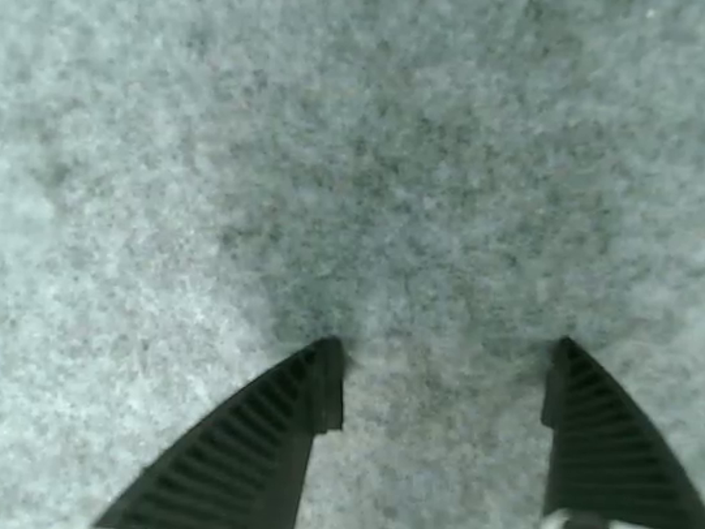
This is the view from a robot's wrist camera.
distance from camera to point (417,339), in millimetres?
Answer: 111 millimetres
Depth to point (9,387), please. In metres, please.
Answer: 0.117 metres
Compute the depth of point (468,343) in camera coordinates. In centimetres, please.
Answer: 11.1 centimetres
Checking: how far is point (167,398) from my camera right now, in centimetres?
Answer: 11.7 centimetres
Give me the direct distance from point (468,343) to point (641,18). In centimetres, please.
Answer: 6.1 centimetres
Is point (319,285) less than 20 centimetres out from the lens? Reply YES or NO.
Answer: YES
